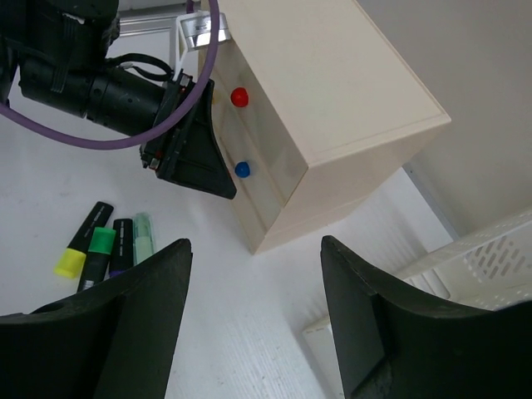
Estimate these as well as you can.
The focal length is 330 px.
If an object sitting exactly at the photo's centre swapped places with the yellow cap at column 69, row 266, which way would the yellow cap at column 69, row 266 move, right or left? Answer: Right.
If the yellow cap at column 69, row 266's image x-coordinate (increasing rightward) were mistakenly reported using the blue knob at column 243, row 170's, would the value be too large or too small? Answer: Too large.
Pulling a blind down over this picture from the top, which disappears first: the yellow cap at column 69, row 266 or the small red knob at column 238, row 96? Answer: The small red knob.
